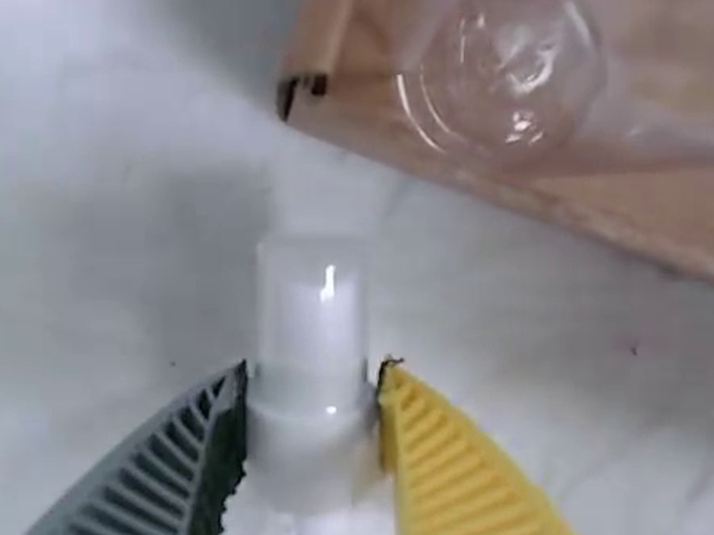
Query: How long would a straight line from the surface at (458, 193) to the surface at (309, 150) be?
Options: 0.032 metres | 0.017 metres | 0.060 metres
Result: 0.032 metres
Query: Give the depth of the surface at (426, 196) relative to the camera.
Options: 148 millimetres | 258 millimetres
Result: 148 millimetres
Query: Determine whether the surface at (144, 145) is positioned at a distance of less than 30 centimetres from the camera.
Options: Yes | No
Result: Yes
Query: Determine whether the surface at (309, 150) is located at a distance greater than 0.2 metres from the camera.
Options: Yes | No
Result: No
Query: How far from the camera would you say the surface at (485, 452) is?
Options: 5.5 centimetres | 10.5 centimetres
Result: 10.5 centimetres
